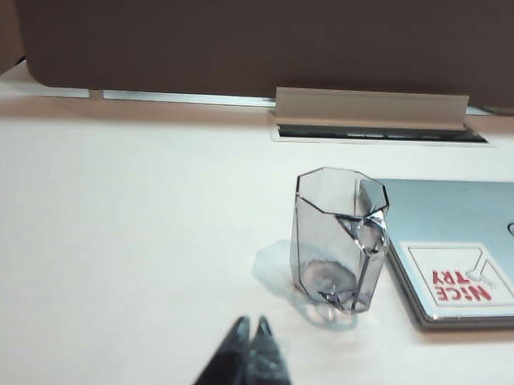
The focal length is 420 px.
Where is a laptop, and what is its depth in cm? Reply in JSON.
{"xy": [484, 253], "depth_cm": 42.6}
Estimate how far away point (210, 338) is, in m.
0.33
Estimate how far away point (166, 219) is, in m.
0.46
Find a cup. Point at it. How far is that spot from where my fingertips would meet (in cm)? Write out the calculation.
Where the fingertips would meet: at (252, 332), depth ≈ 9.5 cm
Cup: at (339, 235), depth ≈ 31.8 cm
Forward = object depth − fingertip depth = 31.8 − 9.5 = 22.3 cm
Right of the fingertips ≈ 4.4 cm
Down from the fingertips ≈ 1.6 cm
Total distance = √(forward² + right² + down²) = √(22.3² + 4.4² + 1.6²) = 22.8 cm
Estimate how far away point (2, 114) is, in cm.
65.7
